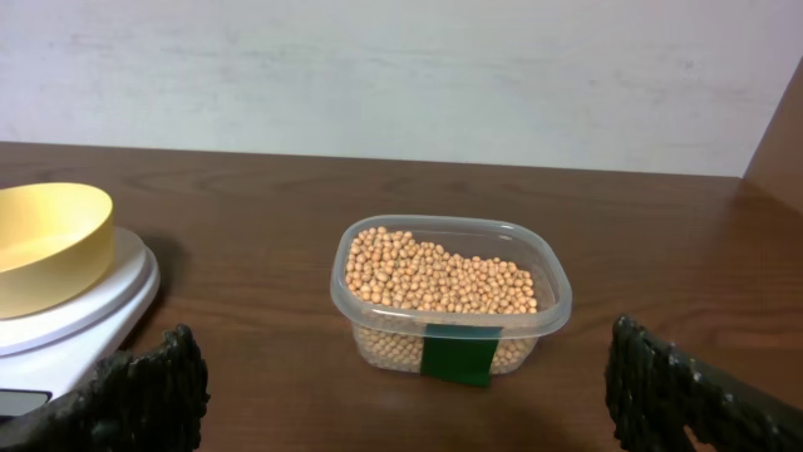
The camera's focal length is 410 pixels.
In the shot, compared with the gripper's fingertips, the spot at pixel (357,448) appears lower.
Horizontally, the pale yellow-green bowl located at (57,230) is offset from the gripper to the left.
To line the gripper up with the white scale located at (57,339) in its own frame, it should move 0.224 m to the left and 0.108 m down.
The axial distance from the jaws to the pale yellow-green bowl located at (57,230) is 0.219 m.
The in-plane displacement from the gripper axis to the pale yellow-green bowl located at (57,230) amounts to 0.276 m to the left and 0.068 m down.
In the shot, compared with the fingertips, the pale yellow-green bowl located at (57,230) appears higher.
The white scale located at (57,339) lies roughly 0.284 m from the fingertips.
